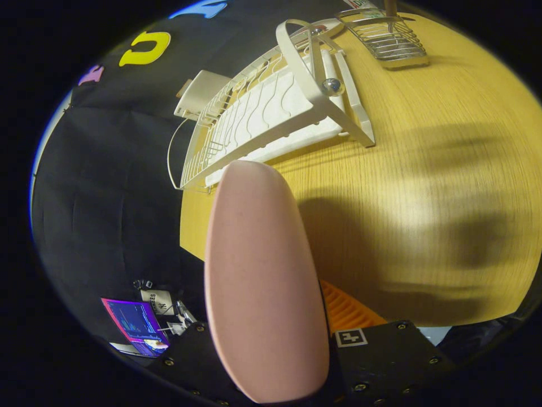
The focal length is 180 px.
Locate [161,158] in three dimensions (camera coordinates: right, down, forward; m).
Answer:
(-0.666, -0.307, 0.940)

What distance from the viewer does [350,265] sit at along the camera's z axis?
0.480 ft

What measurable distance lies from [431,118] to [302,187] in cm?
16.4

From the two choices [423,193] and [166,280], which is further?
[166,280]

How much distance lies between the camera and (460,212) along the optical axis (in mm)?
79

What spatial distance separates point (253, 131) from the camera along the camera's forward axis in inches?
11.52

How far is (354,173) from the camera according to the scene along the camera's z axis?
0.524ft

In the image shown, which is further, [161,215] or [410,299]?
[161,215]

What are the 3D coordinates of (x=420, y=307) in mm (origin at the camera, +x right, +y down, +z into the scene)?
(113, 95, 86)

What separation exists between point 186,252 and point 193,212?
60.5cm

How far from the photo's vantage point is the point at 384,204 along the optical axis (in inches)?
5.21

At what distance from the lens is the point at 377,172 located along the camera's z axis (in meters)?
0.141

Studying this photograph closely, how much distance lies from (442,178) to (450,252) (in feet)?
0.215

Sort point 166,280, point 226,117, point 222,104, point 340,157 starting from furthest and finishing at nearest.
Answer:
1. point 166,280
2. point 222,104
3. point 226,117
4. point 340,157

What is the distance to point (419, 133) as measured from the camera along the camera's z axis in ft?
0.360

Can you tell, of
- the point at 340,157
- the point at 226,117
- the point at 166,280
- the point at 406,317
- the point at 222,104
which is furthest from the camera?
the point at 166,280

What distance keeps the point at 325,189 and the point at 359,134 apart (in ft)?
0.244

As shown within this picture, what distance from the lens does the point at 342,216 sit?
0.162 meters

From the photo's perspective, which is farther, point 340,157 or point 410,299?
point 340,157

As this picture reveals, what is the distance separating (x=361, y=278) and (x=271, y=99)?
1.079 feet

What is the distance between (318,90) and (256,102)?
28.2cm

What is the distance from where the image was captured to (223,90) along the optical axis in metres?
0.339

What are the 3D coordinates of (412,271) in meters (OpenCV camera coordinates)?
(0.106, 0.060, 0.102)
